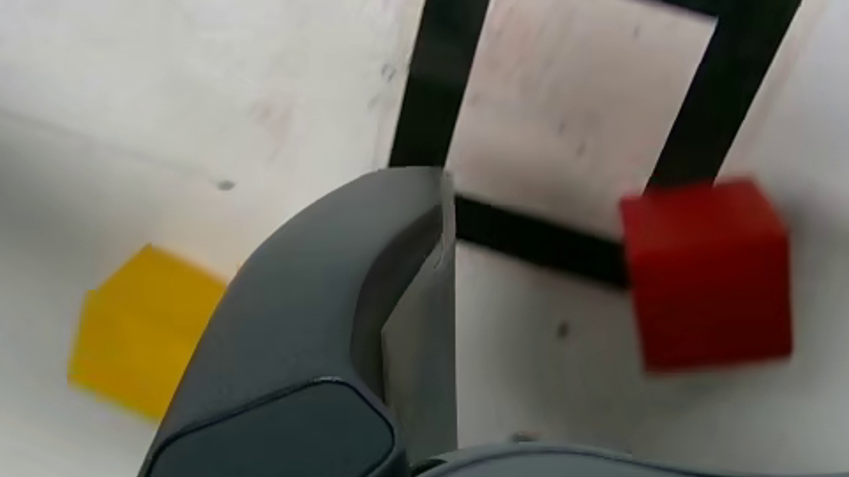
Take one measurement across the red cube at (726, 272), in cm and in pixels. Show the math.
True size ≈ 3.8 cm
Opposite edges: (632, 285), (789, 264)
Size in the image = √((789 − 632)² + (285 − 264)²) = 158 px
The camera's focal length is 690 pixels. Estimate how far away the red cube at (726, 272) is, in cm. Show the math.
Depth = focal length × true size ÷ size in the image = 690 × 3.8 ÷ 158 = 16.6 cm
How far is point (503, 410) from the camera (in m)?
0.26
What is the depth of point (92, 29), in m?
0.22
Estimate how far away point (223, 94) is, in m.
0.22
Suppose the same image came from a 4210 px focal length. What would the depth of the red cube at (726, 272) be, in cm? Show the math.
Depth = focal length × true size ÷ size in the image = 4210 × 3.8 ÷ 158 = 101.3 cm
